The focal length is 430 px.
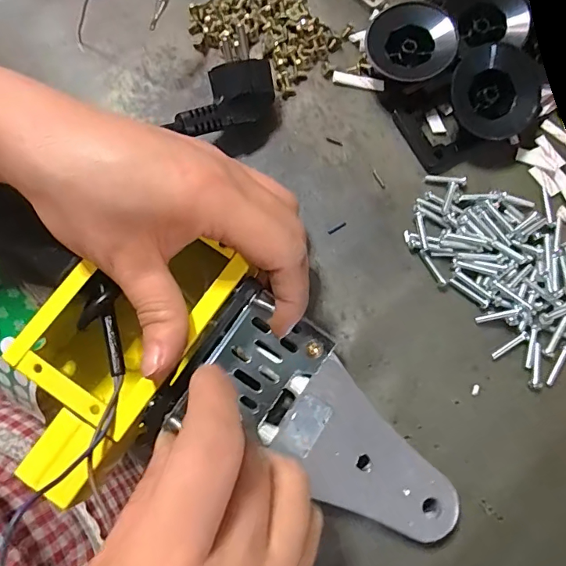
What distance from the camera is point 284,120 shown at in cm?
25.3

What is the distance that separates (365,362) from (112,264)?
129 mm

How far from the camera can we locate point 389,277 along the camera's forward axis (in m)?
0.23

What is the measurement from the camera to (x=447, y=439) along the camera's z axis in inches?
8.36

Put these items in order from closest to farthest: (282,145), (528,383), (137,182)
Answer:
(137,182) < (528,383) < (282,145)

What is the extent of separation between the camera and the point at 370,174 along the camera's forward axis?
24.4cm

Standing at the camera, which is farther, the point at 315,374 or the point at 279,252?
the point at 315,374

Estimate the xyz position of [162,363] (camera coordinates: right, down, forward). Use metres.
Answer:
(-0.046, 0.031, 0.167)

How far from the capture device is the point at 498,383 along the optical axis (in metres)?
0.22

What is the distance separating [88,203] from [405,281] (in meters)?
0.16

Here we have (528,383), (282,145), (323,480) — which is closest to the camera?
(323,480)

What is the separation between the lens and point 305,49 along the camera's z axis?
0.850 ft

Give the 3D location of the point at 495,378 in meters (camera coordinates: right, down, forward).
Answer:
(0.107, 0.048, 0.219)

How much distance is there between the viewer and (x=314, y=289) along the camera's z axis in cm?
23.2

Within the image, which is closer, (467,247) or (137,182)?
(137,182)

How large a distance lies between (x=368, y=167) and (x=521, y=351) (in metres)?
0.13

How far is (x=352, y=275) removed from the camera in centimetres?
23.3

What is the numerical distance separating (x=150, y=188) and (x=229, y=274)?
52 mm

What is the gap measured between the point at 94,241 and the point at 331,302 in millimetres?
120

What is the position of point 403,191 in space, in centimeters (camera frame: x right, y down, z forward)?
(6.8, -5.2, 24.5)

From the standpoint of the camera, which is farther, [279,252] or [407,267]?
[407,267]

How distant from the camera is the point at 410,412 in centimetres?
21.5

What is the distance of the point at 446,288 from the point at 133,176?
0.17 m
